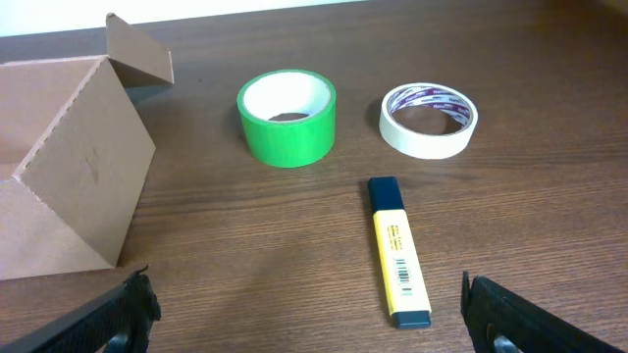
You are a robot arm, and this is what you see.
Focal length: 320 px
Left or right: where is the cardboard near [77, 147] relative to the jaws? left
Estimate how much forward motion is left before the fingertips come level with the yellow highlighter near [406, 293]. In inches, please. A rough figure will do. 3
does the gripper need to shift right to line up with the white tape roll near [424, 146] yes
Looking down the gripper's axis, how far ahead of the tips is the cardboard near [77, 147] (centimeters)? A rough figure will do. 12
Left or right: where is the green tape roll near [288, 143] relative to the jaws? left
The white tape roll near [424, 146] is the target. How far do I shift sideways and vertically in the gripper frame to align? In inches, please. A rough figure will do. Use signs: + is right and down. (4, 1)
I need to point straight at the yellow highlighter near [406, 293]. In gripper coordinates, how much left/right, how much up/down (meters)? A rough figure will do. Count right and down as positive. (0.06, 0.08)
